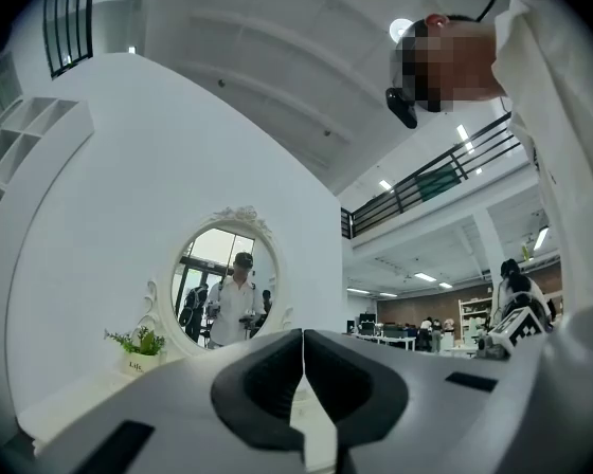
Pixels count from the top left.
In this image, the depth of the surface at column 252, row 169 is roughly 3.1 feet.
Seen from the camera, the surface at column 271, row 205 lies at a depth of 3.0 feet.
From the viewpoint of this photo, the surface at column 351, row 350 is 0.2 feet away.
